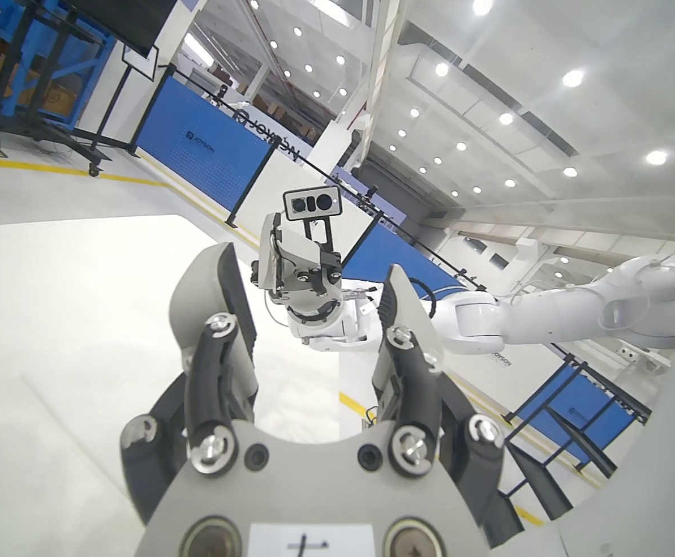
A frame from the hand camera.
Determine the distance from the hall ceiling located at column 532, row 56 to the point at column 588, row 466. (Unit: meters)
5.26 m
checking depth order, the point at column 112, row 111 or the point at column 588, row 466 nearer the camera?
the point at column 112, row 111
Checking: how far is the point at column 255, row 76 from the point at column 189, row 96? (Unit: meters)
3.72 m
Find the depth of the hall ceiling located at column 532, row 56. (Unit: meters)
2.64 m
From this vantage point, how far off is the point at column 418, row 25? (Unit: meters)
3.07 m
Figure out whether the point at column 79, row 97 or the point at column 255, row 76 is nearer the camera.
the point at column 79, row 97
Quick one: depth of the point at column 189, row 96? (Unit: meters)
2.67 m
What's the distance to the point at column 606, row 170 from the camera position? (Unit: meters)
3.41 m
